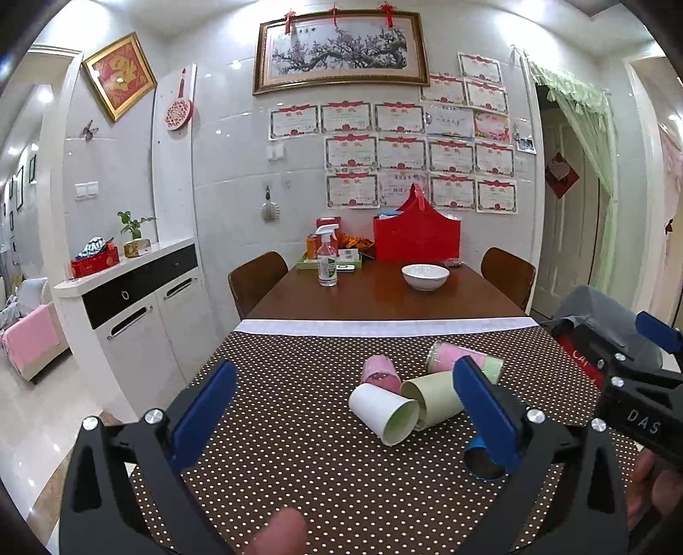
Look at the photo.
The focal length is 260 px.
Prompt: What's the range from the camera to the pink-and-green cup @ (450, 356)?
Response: About 42 cm from the camera.

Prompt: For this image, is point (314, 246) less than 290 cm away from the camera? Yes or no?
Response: yes

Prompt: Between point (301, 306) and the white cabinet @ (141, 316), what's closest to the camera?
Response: I'd say point (301, 306).

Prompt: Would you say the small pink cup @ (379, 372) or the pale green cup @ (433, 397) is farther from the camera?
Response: The small pink cup lies farther out.

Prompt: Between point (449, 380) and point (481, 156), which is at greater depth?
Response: It would be point (481, 156).

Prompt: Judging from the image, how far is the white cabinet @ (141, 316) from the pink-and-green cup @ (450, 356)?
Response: It comes to 127 cm.

